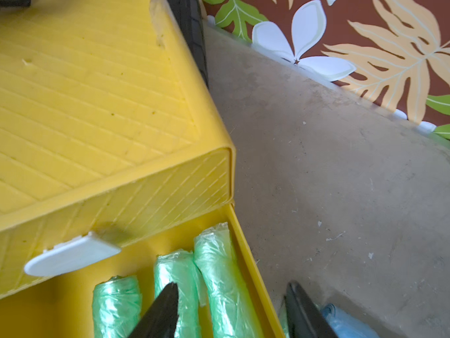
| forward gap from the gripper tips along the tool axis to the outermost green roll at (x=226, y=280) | 6 centimetres |
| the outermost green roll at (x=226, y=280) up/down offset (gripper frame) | 7 centimetres down |
